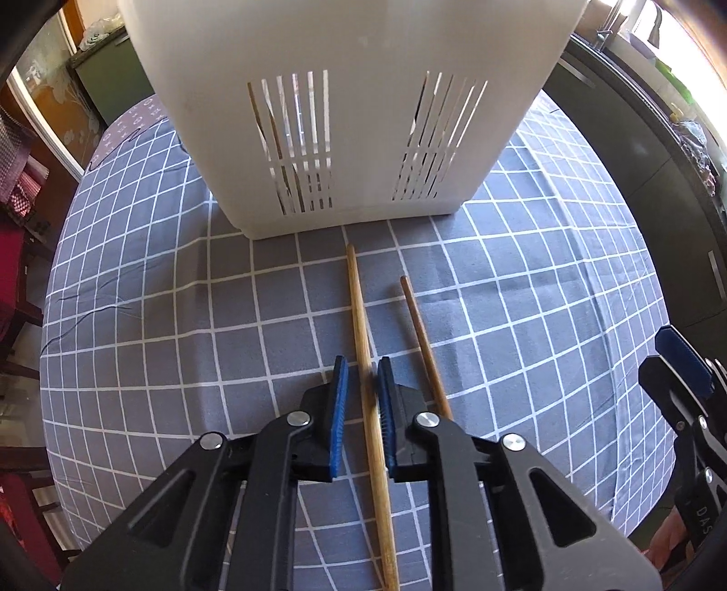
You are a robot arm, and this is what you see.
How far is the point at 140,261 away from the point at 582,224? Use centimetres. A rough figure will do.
33 cm.
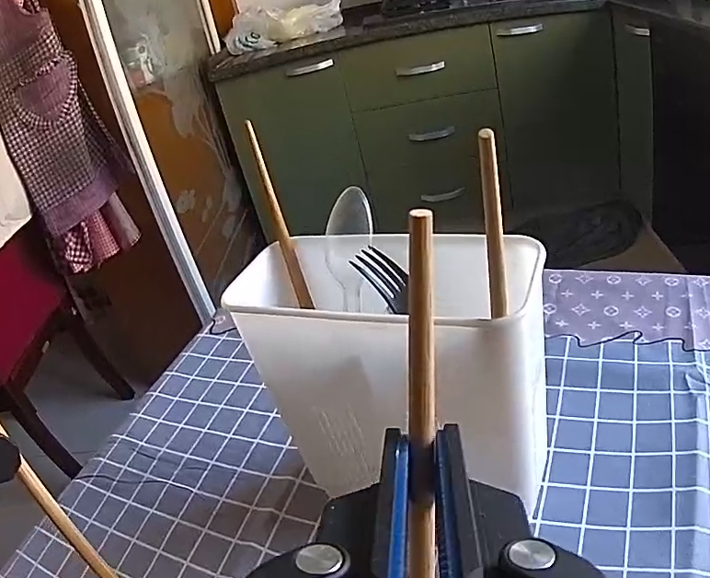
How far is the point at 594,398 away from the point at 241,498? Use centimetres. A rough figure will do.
25 cm.
